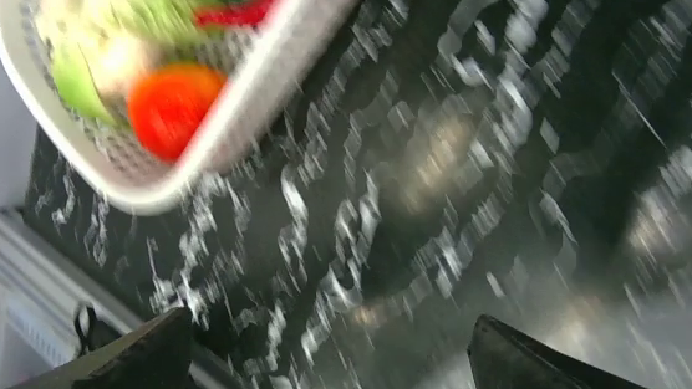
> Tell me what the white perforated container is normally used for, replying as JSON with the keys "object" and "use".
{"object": "white basket", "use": "holding, carrying or draining items such as fruit and vegetables"}
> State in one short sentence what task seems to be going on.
The gripper seems to be moving near a container of produce, perhaps to pick items up or put them in.
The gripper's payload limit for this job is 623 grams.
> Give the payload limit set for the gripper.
623 grams
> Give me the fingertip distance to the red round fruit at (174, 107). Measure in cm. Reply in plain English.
22.8cm, roughly.
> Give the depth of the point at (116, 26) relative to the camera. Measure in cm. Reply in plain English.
Close to 31.9cm.
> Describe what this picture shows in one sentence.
A blurry wrist-camera view shows a white basket of colourful produce-like items, including a round red one, on a dark, shiny surface with pale streaks, with dark gripper fingers at the bottom edge.
